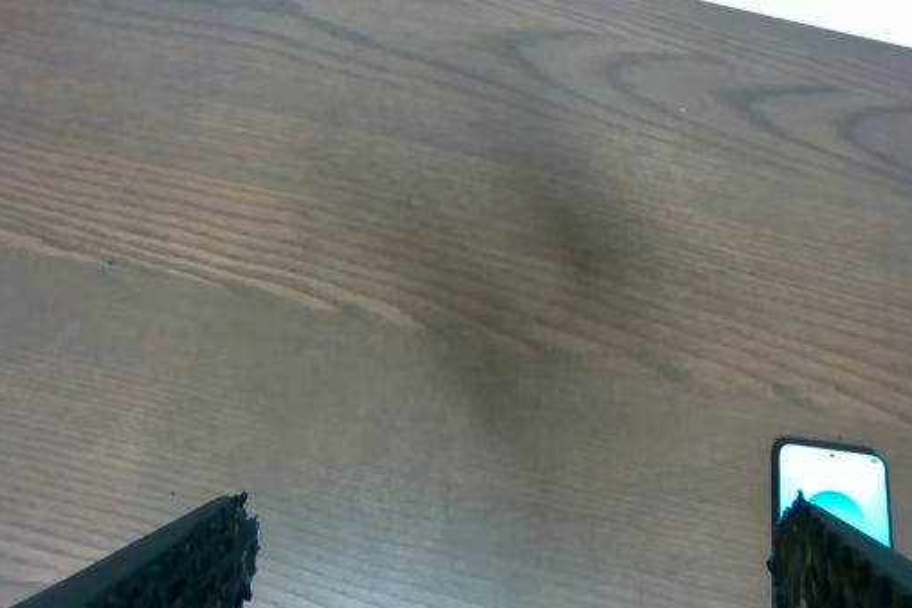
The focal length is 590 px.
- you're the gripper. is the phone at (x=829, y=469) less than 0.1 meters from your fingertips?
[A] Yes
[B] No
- [B] No
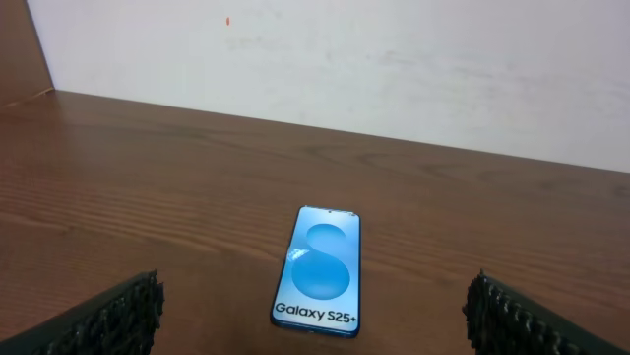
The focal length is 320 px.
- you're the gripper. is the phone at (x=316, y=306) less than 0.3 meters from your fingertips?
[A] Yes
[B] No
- [A] Yes
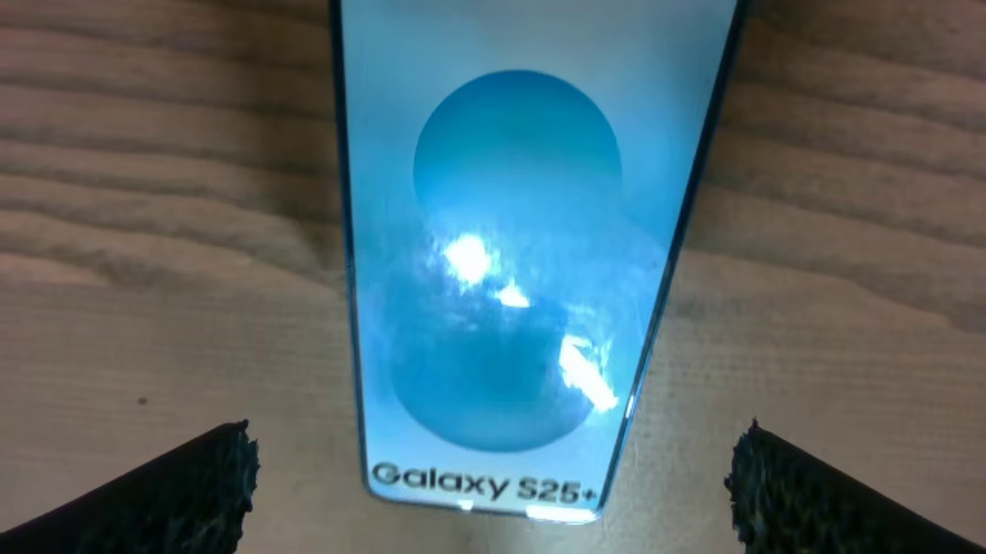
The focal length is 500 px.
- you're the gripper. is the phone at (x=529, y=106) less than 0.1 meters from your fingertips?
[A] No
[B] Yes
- [B] Yes
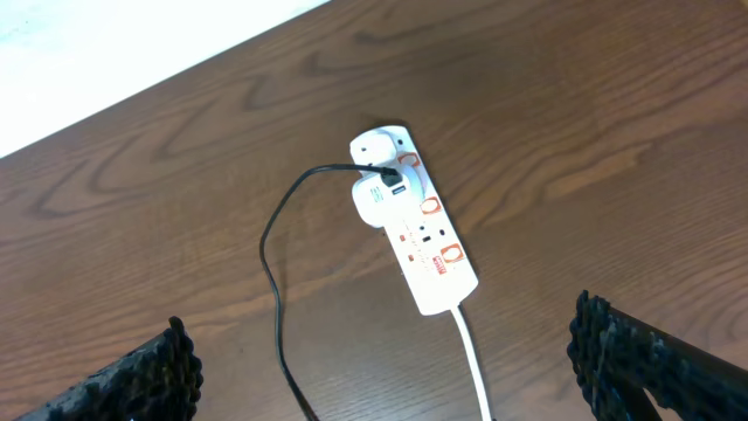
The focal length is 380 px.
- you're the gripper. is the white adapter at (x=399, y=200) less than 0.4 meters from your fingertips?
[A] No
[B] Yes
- [B] Yes
